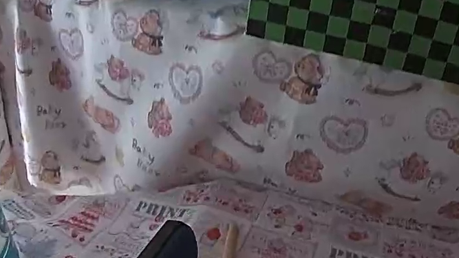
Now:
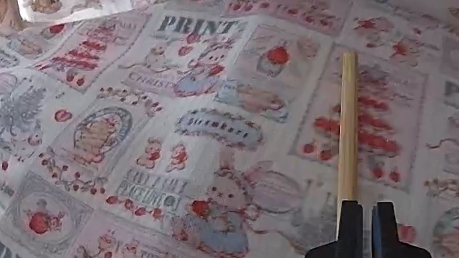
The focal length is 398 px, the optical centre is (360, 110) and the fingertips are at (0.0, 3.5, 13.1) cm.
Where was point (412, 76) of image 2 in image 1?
[305, 245]
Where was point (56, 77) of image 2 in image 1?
[65, 234]
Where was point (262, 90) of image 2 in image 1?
[202, 255]
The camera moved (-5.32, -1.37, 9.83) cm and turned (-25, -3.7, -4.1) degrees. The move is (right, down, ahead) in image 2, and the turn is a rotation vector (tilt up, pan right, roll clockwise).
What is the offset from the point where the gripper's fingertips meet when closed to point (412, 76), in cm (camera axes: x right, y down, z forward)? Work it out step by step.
In image 1: (305, 245)
Lens distortion: small
Corrected for the turn = (305, 245) rotated by (25, 3.7, 4.1) degrees = (330, 63)
Parallax in x = 330 - 412 = -82 px
Pixels from centre = 330 - 360 = -30 px
Depth = (focal length · move right - pixels from centre · move ahead) / parallax = (398 · (-5.32) - (-30) · 9.83) / (-82) = (-2117.36 - (-294.9)) / (-82) = -1822.46 / (-82) = 22.2 cm
Right of the camera = (x - centre x) · depth / focal length = (412 - 360) · 22.2 / 398 = 2.9 cm
Down from the camera = (y - centre y) · depth / focal length = (76 - 110) · 22.2 / 398 = -1.9 cm
Offset = (right, down, depth) - fingertips = (2.9, -1.9, 22.2) - (0.0, 3.5, 13.1) = (2.9, -5.4, 9.1) cm
Is that point where the fingertips would close? no
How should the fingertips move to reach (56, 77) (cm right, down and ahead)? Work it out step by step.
In image 1: (65, 234)
Lens distortion: too large to triangulate
Estimated depth ≈ 17.6 cm
Right of the camera ≈ -17.2 cm
Down from the camera ≈ -1.9 cm
Offset = (right, down, depth) - fingertips = (-17.2, -1.9, 17.6) - (0.0, 3.5, 13.1) = (-17.2, -5.4, 4.5) cm
Is that point where the fingertips would close? no
